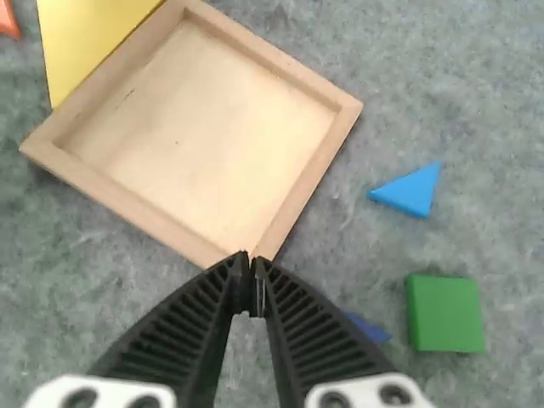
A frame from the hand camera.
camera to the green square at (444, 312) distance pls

18.4 centimeters

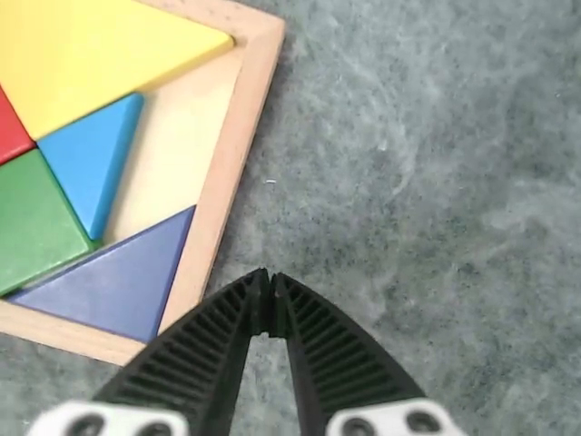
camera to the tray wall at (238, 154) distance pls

13.3 centimeters

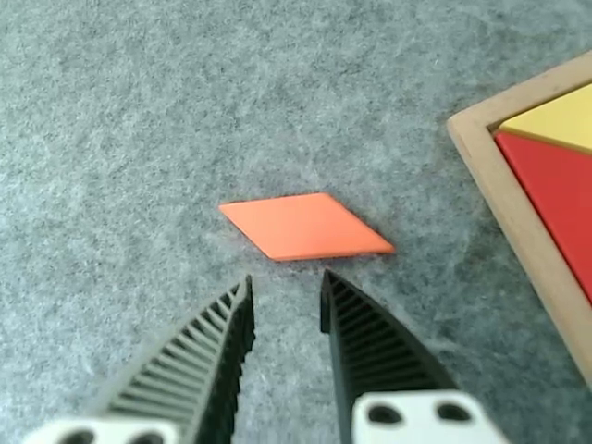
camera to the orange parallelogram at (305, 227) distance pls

15.7 centimeters

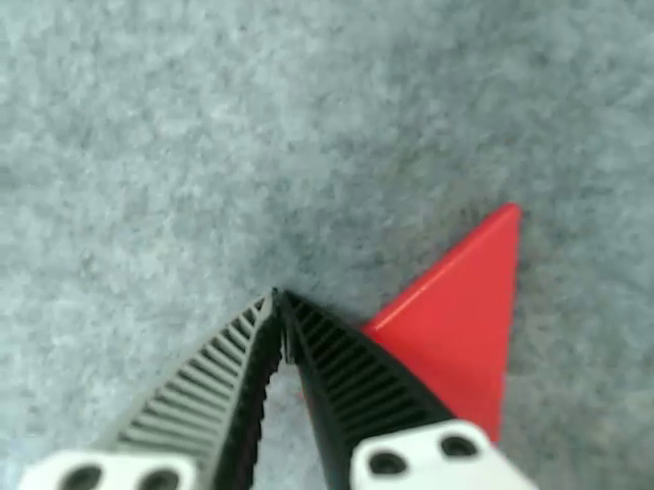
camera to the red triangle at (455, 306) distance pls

11.6 centimeters

